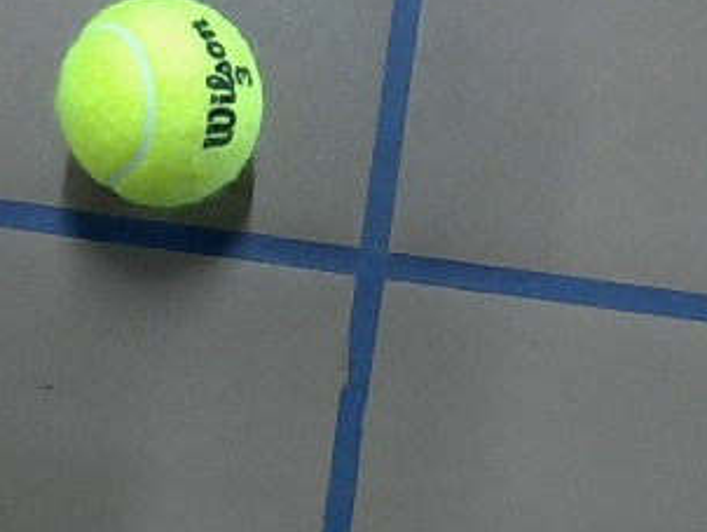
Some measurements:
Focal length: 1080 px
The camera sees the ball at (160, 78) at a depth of 328 mm.
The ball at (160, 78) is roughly 66 mm across.
